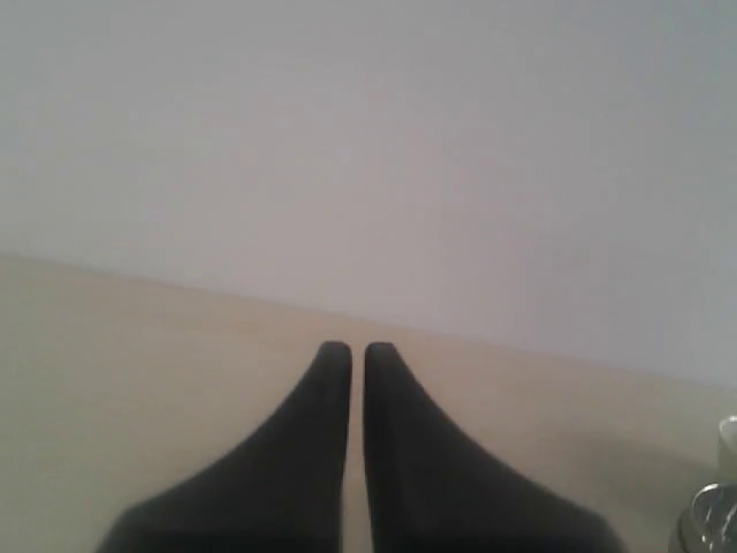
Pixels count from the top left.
Depth of the spot at (222, 46) from the viewer? (Unit: millimeters)
Answer:
586 millimetres
Checking: how far is the spot at (108, 145) from the spot at (712, 345)? (Unit: millimeters)
Answer:
764 millimetres
If you stretched a string from the spot at (466, 242) straight to the spot at (681, 494), how long would it be? (Unit: millimeters)
Answer:
327 millimetres
how far the spot at (222, 46) from the spot at (643, 451)
(Unit: millimeters)
Answer:
585 millimetres
Which has the larger depth value, the spot at (108, 145) or the spot at (681, 494)?
Answer:
the spot at (108, 145)
If you measured from the camera, would the spot at (643, 451) or the spot at (640, 230) be closer?
Answer:
the spot at (643, 451)
Judge whether the spot at (466, 242) lies more than 1000 millimetres away from the camera. True or false?
Answer:
false
